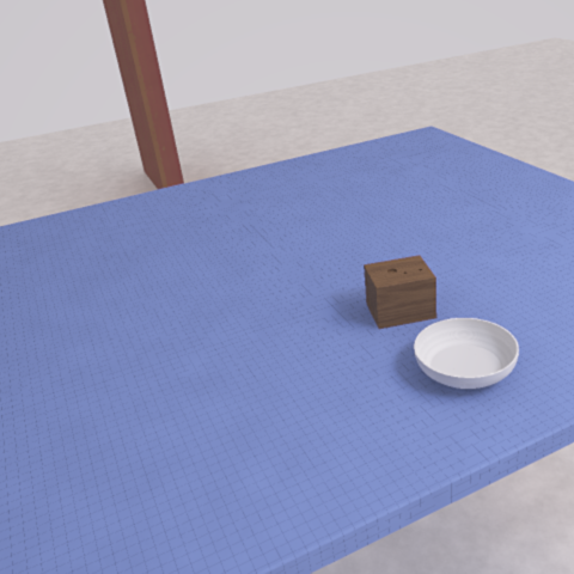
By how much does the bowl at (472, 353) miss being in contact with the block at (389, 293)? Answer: 5 centimeters
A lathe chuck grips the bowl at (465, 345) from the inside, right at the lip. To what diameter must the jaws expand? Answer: 11 centimeters
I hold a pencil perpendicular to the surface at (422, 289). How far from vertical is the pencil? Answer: 90 degrees
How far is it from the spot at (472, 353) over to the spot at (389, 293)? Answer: 12 centimeters
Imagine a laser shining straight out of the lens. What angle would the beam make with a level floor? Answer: 29 degrees
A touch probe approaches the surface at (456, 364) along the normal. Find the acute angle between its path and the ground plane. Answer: 90 degrees
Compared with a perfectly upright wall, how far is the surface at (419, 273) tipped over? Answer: 89 degrees
